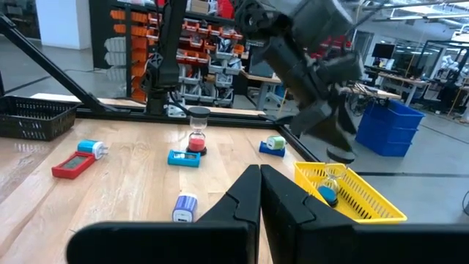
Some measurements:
Is the small hourglass seen at (199, 113) to the gripper's left or to its right? Tell me briefly.
Answer: Confirmed: left.
Which way is the red digital timer from the fingertips, left or right, and how far? Use centimeters. A rough figure will do. Tell me briefly.
Answer: Probably 28 cm left.
Can you tell how far the red digital timer is from the camera? Use centimeters. A rough figure will do. Tell me briefly.
Answer: Somewhere near 38 cm.
